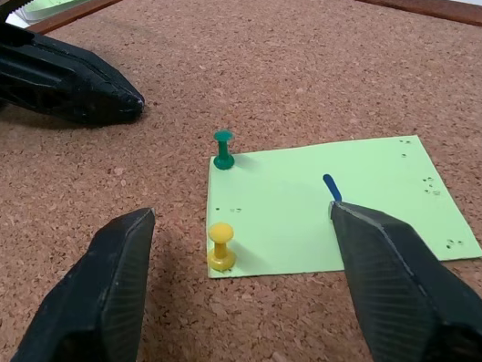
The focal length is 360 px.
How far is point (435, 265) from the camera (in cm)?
7.1
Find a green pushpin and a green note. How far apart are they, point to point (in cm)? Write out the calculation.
Green pushpin: pixel (222, 149), depth ≈ 12.7 cm
Green note: pixel (291, 207), depth ≈ 11.5 cm
Gap in the image plane ≈ 2.9 cm
Depth gap = 12.7 − 11.5 = 1.2 cm
Straight-line distance = √(gap in the image plane² + depth gap²) = √(2.9² + 1.2²) = 3.1 cm
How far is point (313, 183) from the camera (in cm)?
12.0
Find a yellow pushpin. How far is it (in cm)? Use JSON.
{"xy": [222, 246], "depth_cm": 10.0}
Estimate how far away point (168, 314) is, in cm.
9.6
